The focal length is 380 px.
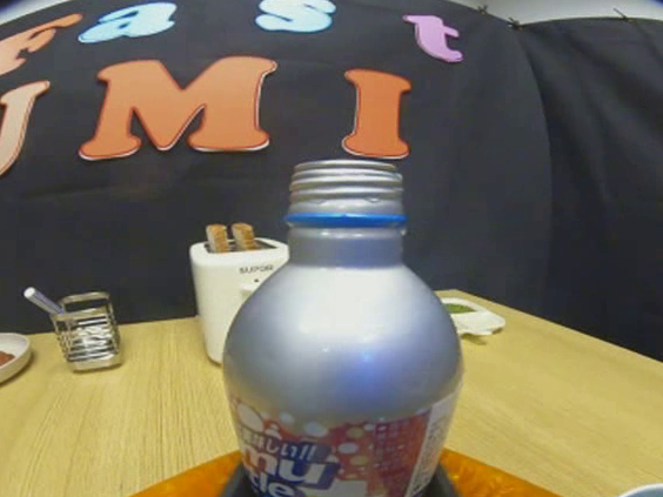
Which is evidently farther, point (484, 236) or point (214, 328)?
point (484, 236)

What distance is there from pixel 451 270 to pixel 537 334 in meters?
0.289

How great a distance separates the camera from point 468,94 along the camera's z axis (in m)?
0.707

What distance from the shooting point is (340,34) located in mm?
615

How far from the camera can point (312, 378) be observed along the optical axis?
7.7 centimetres

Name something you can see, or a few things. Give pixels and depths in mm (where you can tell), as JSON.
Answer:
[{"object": "wire holder", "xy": [87, 329]}, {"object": "white toaster", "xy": [230, 288]}, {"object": "silver bottle", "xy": [341, 353], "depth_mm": 79}, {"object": "orange mat", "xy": [506, 494], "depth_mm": 81}, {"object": "wooden table", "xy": [94, 435], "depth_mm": 236}]

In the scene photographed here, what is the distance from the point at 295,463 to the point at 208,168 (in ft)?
1.932

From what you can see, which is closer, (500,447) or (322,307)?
(322,307)

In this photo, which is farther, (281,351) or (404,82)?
(404,82)

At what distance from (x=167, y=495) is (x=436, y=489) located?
0.087m

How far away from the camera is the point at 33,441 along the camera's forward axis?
0.690ft

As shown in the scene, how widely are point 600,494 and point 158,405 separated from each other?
1.230ft

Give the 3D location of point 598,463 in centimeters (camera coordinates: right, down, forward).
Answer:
(20.8, 17.2, 19.4)

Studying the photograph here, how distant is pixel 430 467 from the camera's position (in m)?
0.093

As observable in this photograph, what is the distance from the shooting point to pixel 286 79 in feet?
1.989

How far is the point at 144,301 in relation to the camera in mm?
588

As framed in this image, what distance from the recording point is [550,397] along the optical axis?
1.001 feet

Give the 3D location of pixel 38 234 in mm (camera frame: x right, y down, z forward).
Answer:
(-482, -56, 508)
